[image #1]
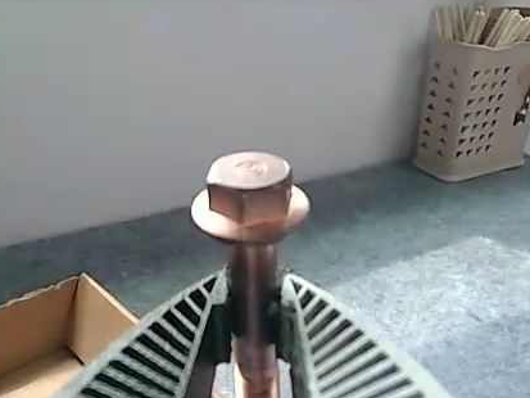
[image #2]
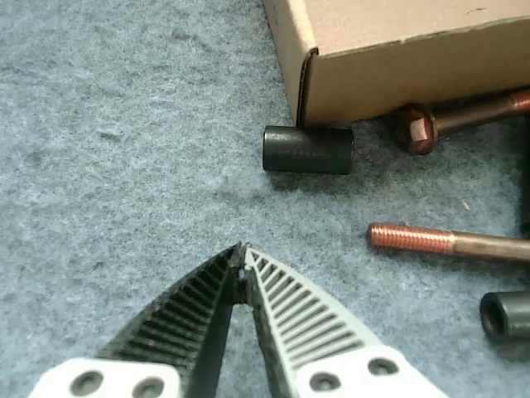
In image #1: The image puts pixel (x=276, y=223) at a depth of 10.9 cm.
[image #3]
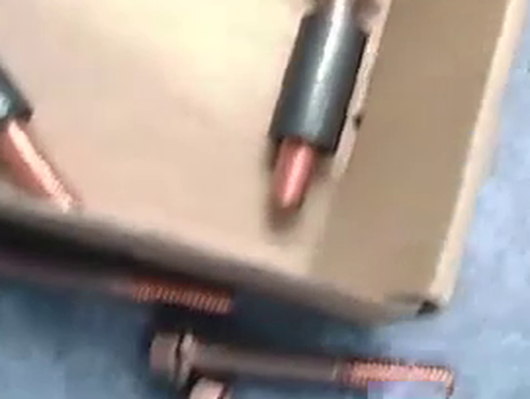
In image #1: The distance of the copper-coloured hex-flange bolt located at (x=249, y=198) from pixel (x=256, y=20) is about 46.4 cm.
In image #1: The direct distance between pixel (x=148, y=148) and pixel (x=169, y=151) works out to 2.1 cm.
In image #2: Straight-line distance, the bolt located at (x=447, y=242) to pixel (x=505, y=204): 3.4 cm.
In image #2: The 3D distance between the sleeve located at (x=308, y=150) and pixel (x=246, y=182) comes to 3.0 cm.
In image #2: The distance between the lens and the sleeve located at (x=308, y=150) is 14.1 cm.
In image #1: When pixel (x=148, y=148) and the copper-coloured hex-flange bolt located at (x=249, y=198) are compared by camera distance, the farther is pixel (x=148, y=148).
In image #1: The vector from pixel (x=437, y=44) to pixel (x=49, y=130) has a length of 42.3 cm.
